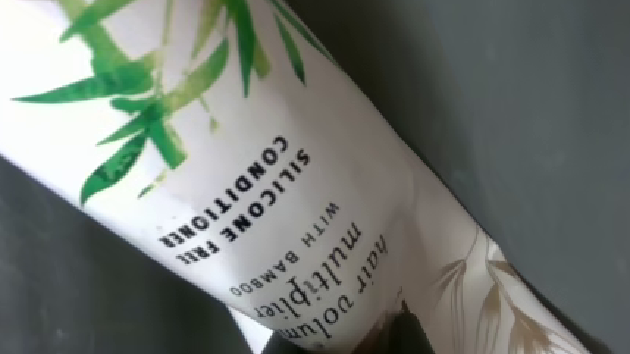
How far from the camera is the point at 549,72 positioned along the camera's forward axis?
108 mm

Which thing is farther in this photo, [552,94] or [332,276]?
[552,94]

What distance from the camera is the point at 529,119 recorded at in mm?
110

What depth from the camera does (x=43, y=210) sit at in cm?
10.6

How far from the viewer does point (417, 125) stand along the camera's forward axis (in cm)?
10.9

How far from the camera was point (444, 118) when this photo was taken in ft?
0.36

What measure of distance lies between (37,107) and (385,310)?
66mm

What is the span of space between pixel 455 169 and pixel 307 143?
0.05m

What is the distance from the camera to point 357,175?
8.3cm

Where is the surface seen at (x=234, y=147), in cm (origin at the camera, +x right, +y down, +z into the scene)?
(-1.2, -0.4, 7.3)

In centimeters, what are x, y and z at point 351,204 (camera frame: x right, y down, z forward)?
(0.6, 0.5, 8.2)

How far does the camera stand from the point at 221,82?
7.2 cm

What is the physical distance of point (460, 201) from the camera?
11.1 centimetres

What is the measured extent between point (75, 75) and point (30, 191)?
5.2 cm

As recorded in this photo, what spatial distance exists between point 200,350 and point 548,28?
0.361 feet

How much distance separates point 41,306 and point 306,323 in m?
0.07

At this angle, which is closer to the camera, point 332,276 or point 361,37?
point 332,276

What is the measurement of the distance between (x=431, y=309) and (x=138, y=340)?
0.221ft

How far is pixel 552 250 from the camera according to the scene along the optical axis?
4.48 inches

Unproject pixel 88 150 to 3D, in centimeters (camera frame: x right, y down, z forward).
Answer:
(-3.3, -0.4, 7.0)
